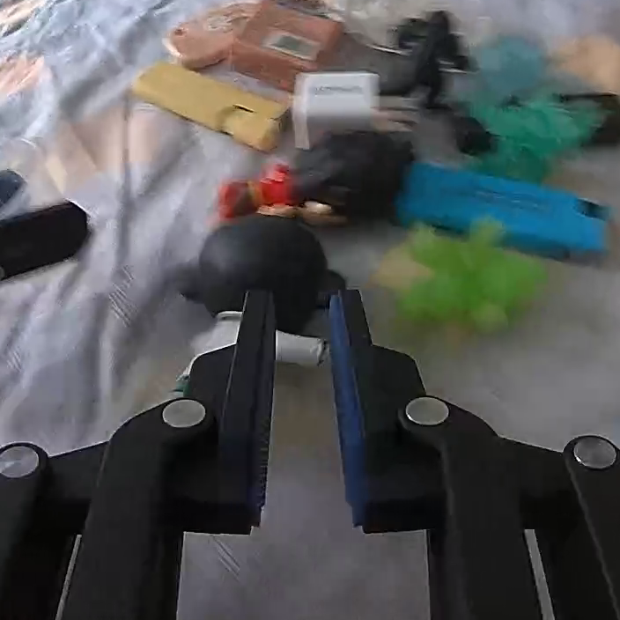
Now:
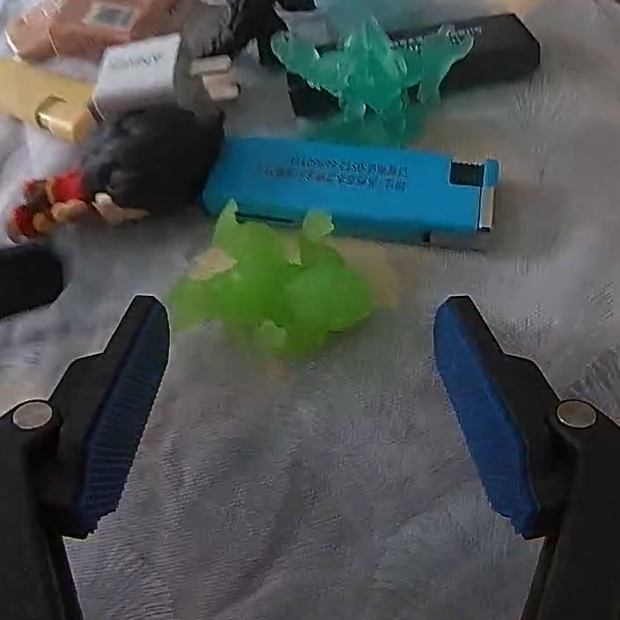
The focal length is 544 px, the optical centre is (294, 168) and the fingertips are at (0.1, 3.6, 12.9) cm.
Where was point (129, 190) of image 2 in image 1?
[346, 203]
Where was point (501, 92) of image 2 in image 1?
[600, 152]
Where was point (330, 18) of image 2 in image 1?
[486, 78]
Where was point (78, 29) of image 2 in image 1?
[261, 51]
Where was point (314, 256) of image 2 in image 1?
[495, 259]
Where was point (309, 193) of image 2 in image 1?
[485, 213]
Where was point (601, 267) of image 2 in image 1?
out of view
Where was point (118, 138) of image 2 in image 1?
[339, 159]
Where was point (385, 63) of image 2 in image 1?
[557, 125]
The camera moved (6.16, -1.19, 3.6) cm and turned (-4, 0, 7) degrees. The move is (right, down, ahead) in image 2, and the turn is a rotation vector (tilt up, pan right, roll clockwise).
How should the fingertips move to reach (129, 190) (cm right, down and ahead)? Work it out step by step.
Same point in image 1: (346, 203)
Lens distortion: small
Corrected for the turn = (346, 203) rotated by (4, 0, -7) degrees = (347, 158)
Disparity in x = 347 - 129 = 218 px
Pixels from centre = 347 - 294 = 53 px
Depth = (focal length * move right - pixels from centre * move ahead) / disparity = (544 * 6.16 - 53 * 3.6) / 218 = (3351.04 - 190.8) / 218 = 3160.24 / 218 = 14.5 cm
Right of the camera = (x - centre x) * depth / focal length = (129 - 294) * 14.5 / 544 = -4.4 cm
Down from the camera = (y - centre y) * depth / focal length = (190 - 168) * 14.5 / 544 = 0.6 cm
From the fingertips = (right, down, depth) - fingertips = (-4.4, 0.6, 14.5) - (0.1, 3.6, 12.9) = (-4.5, -3.0, 1.6) cm
Between the fingers? no
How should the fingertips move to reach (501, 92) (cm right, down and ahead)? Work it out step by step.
Same point in image 1: (600, 152)
Lens distortion: too large to triangulate
Depth by eye ≈ 16.3 cm
Right of the camera ≈ 6.6 cm
Down from the camera ≈ -2.4 cm
From the fingertips = (right, down, depth) - fingertips = (6.6, -2.4, 16.3) - (0.1, 3.6, 12.9) = (6.5, -6.0, 3.4) cm
Between the fingers? no
